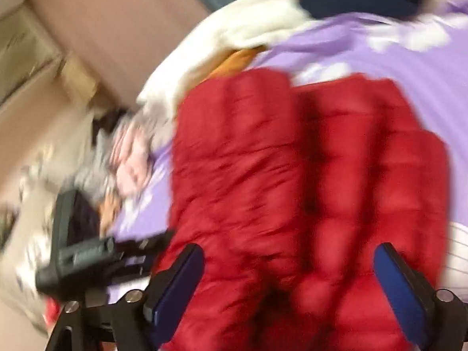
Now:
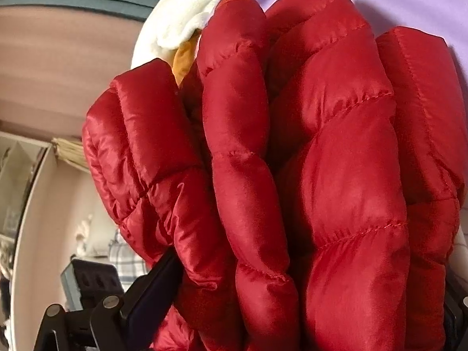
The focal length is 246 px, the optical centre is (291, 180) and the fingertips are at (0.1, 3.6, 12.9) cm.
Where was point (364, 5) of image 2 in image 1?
[413, 109]
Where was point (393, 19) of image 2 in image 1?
[425, 124]
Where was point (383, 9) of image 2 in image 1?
[424, 118]
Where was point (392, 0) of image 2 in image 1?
[431, 114]
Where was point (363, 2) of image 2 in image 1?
[414, 107]
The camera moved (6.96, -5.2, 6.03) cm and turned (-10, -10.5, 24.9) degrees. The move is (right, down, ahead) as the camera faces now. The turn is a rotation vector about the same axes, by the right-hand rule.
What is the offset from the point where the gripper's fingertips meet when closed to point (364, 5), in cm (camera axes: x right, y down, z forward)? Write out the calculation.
In image 1: (413, 109)
Lens distortion: large, but it has little effect on this depth
Without the rotation = (413, 109) rotated by (10, 10.5, -24.9) degrees = (427, -17)
Shift in x = 427 - 364 = 63 px
Pixels from centre = 427 - 291 = 136 px
Depth = (focal length * move right - pixels from centre * move ahead) / shift = (246 * 6.96 - 136 * 6.03) / 63 = (1712.16 - 820.08) / 63 = 892.08 / 63 = 14.2 cm
Right of the camera ~ 5.4 cm
Down from the camera ~ -13.0 cm
From the fingertips = (right, down, depth) - fingertips = (5.4, -13.0, 14.2) - (0.1, 3.6, 12.9) = (5.3, -16.6, 1.3) cm
Is that point where the fingertips would close? no
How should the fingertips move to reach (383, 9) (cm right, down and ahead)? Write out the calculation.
In image 1: (424, 118)
Lens distortion: large, but it has little effect on this depth
Without the rotation = (424, 118) rotated by (10, 10.5, -24.9) degrees = (444, -14)
Shift in x = 444 - 383 = 61 px
Pixels from centre = 444 - 291 = 153 px
Depth = (focal length * move right - pixels from centre * move ahead) / shift = (246 * 6.96 - 153 * 6.03) / 61 = (1712.16 - 922.59) / 61 = 789.57 / 61 = 12.9 cm
Right of the camera ~ 6.3 cm
Down from the camera ~ -11.7 cm
From the fingertips = (right, down, depth) - fingertips = (6.3, -11.7, 12.9) - (0.1, 3.6, 12.9) = (6.2, -15.3, 0.0) cm
Is that point where the fingertips would close? no
